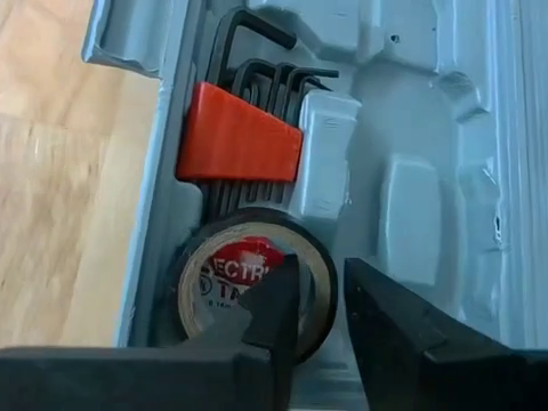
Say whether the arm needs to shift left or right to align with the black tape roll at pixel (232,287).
left
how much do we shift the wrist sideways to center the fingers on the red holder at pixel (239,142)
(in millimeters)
left: 23
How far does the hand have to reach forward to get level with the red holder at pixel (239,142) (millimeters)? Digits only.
6
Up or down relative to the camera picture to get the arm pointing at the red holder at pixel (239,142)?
up
